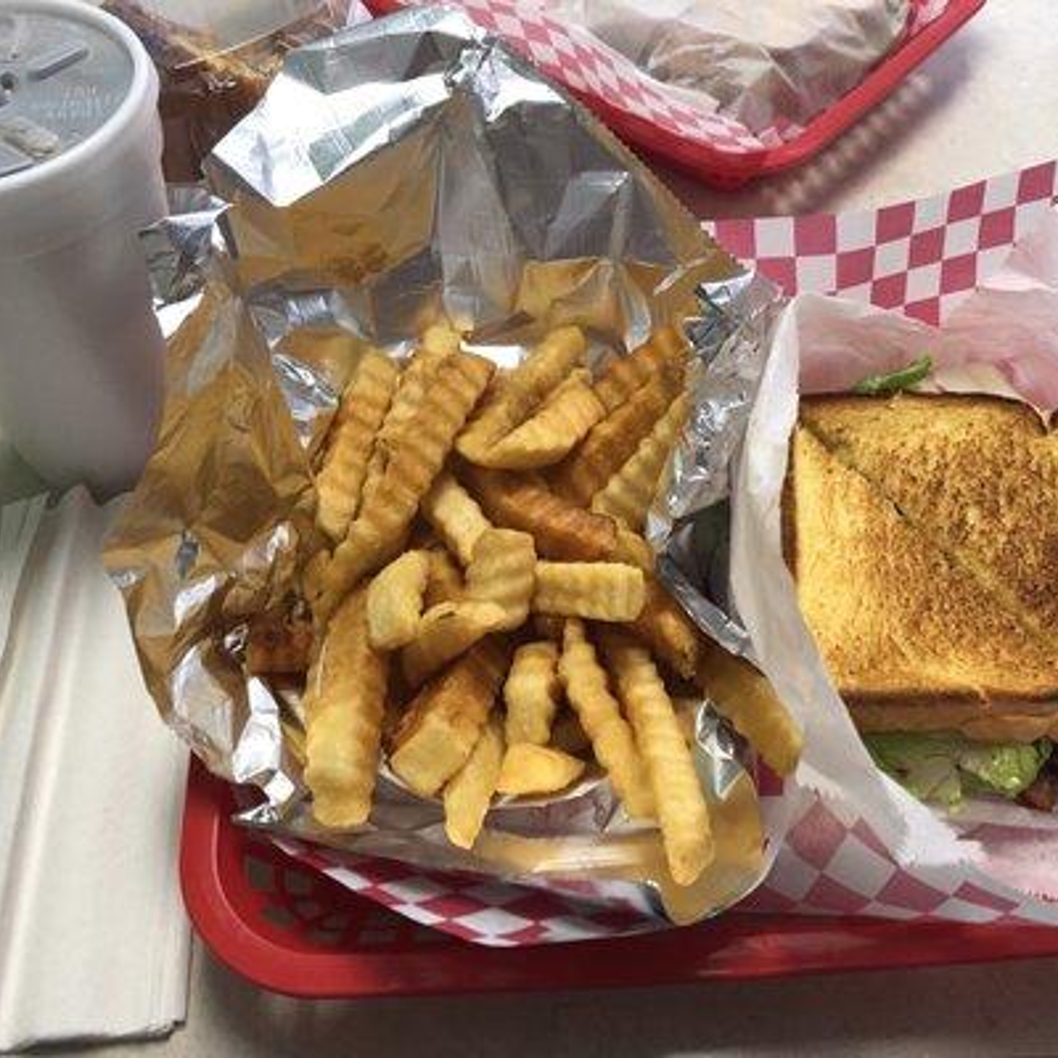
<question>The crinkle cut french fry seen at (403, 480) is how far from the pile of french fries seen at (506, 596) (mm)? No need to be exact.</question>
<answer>44</answer>
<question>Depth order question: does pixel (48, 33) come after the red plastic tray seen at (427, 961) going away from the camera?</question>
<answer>yes</answer>
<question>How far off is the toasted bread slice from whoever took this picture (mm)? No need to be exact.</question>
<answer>529</answer>
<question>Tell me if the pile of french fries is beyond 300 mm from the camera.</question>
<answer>yes</answer>
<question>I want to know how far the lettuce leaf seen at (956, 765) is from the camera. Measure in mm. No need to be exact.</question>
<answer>509</answer>
